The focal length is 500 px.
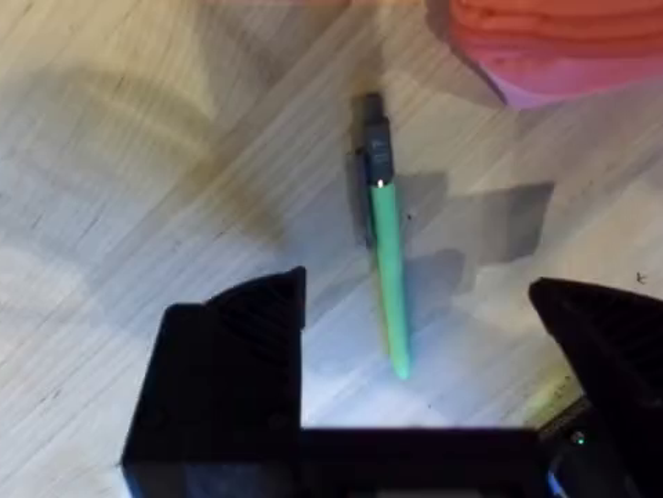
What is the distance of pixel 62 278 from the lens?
180mm

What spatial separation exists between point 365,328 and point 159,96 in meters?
0.138

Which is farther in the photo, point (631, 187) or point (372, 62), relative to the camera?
point (631, 187)

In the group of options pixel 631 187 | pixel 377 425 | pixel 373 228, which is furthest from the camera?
pixel 377 425

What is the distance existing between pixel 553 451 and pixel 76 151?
1.073 feet

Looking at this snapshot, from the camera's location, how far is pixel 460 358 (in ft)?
0.896

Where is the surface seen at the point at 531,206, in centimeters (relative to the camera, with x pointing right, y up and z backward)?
(9.0, 1.9, -23.3)

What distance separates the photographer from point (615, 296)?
194 millimetres

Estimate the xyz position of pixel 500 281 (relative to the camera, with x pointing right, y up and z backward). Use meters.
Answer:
(0.083, -0.016, -0.252)

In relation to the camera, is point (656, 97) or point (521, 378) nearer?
point (656, 97)

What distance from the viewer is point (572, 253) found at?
258mm

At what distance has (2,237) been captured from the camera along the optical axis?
165 mm

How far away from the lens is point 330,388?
25.3 centimetres

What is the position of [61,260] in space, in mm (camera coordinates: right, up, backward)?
(-97, -4, -176)

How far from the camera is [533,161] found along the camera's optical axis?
0.722 ft

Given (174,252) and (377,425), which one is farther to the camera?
(377,425)

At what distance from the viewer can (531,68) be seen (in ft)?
0.513

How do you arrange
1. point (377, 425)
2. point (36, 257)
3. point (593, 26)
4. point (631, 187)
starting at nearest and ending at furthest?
point (593, 26) → point (36, 257) → point (631, 187) → point (377, 425)

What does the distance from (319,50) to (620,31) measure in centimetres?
8.7

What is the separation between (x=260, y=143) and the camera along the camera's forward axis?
178mm

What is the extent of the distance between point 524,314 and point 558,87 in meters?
0.138

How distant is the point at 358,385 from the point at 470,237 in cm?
9.4

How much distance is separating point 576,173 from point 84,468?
26.3cm
